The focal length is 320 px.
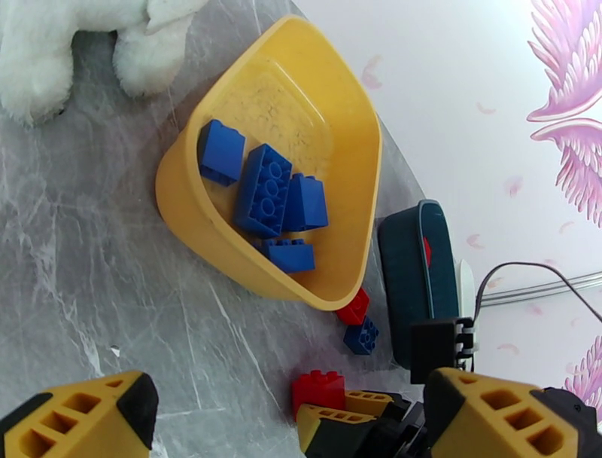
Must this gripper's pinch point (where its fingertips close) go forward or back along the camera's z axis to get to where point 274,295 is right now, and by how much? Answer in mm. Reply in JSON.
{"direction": "forward", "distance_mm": 117}

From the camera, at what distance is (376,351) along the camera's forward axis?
1.179 ft

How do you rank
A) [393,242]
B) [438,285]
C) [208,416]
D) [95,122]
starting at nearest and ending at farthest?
1. [95,122]
2. [208,416]
3. [393,242]
4. [438,285]

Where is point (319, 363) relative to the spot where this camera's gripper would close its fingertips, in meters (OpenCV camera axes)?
(0.023, 0.069, 0.186)

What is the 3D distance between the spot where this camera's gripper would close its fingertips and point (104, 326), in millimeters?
120

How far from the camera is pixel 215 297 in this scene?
8.18 inches

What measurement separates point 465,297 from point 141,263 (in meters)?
0.67

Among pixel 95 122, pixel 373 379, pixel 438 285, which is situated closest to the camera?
pixel 95 122

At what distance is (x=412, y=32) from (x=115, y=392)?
1.673 feet

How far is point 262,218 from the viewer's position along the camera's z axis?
0.737 feet

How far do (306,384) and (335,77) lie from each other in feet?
0.96

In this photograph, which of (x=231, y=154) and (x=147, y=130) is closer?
(x=147, y=130)

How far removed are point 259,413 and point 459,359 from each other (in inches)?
6.00

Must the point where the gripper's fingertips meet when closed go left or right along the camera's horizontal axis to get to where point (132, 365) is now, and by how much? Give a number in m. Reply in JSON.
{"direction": "left", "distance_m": 0.094}

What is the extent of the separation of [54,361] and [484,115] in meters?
0.62

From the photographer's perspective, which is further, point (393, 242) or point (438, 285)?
point (438, 285)

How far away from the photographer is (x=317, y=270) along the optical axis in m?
0.25

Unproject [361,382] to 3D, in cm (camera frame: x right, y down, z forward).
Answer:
(7.9, 16.5, 32.5)

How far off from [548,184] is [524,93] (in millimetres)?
229

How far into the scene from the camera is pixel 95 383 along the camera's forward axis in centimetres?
7.3

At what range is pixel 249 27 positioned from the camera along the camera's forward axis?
0.29m

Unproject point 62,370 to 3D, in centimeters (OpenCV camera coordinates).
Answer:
(-12.1, 7.1, 12.0)

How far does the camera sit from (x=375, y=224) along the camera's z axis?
1.351 feet

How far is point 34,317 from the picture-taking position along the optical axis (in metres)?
0.12

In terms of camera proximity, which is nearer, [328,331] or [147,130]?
[147,130]

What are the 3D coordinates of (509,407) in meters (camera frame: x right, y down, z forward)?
(0.056, 0.044, 0.056)

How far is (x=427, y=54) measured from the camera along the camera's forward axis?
0.39 m
